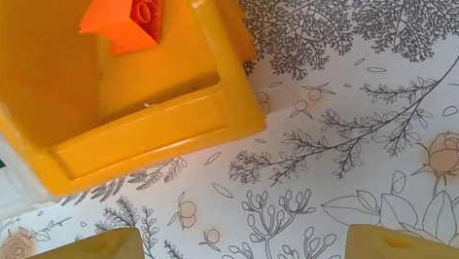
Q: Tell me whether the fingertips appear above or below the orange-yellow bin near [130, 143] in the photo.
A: Below.
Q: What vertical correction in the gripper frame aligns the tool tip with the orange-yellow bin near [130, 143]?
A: 2.4 centimetres down.
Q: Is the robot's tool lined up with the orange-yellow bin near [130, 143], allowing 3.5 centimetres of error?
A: No.
